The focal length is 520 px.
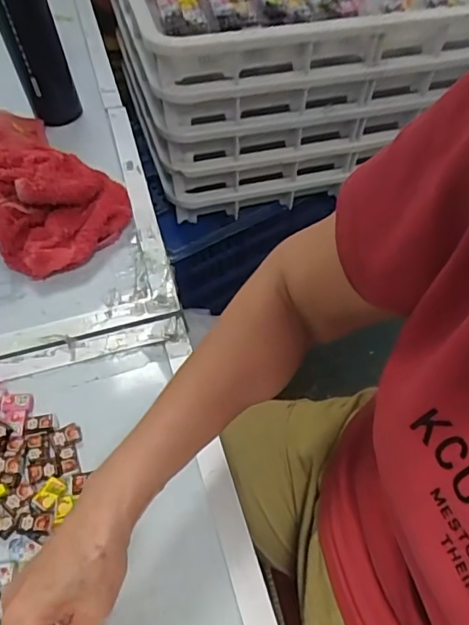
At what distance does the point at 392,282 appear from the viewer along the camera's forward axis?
29.1 centimetres

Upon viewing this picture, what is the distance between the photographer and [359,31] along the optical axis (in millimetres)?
738

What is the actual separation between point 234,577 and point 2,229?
404 mm

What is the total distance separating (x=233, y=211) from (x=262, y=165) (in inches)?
3.94

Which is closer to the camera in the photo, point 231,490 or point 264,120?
point 231,490

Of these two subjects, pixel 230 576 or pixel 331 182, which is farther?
pixel 331 182

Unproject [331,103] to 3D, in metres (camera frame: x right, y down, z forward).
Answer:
(0.144, -0.305, 0.809)

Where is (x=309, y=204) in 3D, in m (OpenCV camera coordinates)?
(0.138, -0.197, 0.991)

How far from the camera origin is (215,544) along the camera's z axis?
0.41 m

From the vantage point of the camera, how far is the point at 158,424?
0.34 m

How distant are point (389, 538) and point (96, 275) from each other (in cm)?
39.2

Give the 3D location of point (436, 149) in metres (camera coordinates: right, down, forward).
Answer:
(0.097, -0.078, 0.260)

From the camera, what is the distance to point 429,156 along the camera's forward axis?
264 millimetres

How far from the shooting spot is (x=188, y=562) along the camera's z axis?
15.65 inches

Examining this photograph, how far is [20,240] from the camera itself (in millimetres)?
552

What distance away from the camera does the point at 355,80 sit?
2.587 ft

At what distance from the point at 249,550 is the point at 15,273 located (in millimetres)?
370

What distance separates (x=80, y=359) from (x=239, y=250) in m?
0.52

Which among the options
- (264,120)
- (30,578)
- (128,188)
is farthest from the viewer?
(264,120)

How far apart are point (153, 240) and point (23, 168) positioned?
0.484 feet

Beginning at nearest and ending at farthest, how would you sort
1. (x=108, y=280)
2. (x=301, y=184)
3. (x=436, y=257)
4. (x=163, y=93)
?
1. (x=436, y=257)
2. (x=108, y=280)
3. (x=163, y=93)
4. (x=301, y=184)

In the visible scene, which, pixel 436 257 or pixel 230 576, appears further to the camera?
pixel 230 576

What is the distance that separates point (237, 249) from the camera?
0.97m
